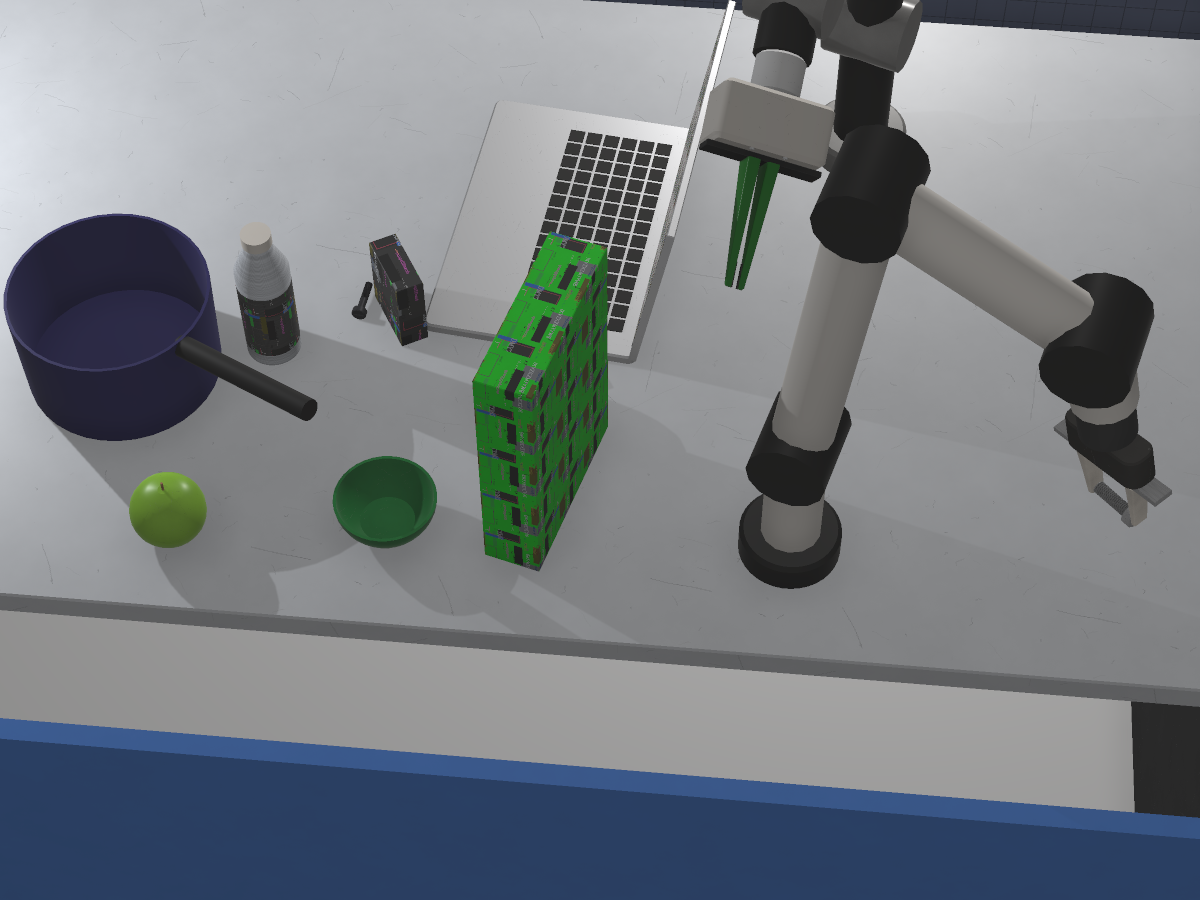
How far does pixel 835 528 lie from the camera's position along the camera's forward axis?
2.379 meters

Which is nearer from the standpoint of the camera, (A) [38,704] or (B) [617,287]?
(B) [617,287]

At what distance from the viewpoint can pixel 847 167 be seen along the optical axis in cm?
195.8

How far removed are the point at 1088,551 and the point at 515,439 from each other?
1.892ft

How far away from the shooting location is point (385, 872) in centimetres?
229.7

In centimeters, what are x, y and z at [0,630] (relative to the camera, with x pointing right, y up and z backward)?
(-73.4, -22.1, -308.9)

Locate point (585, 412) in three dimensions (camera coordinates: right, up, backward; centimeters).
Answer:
(-1.4, 3.5, -238.3)

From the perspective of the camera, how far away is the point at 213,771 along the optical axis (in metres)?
2.173

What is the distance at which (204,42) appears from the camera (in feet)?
9.233

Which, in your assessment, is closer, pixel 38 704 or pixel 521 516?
pixel 521 516

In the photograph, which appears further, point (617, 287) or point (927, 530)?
point (617, 287)

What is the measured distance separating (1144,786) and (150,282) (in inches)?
49.25

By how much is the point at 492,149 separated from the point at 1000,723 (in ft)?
3.048

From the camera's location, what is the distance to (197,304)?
8.430 ft

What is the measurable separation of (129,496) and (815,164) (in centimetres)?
73.5

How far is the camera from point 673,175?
2.676m

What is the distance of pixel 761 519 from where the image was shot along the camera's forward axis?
2.385 metres
